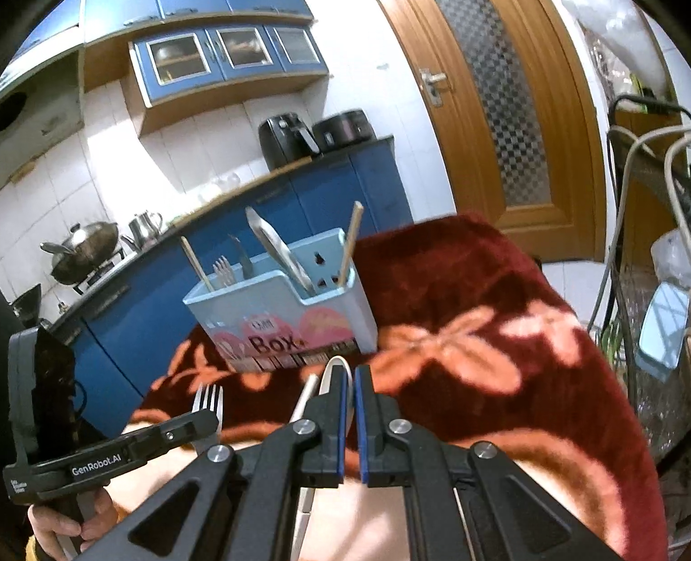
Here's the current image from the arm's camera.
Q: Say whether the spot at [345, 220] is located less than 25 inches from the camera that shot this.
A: No.
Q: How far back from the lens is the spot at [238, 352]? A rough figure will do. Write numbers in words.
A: Twelve inches.
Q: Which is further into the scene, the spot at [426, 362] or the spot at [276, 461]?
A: The spot at [426, 362].
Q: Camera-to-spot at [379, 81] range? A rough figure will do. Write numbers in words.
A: Forty-nine inches.
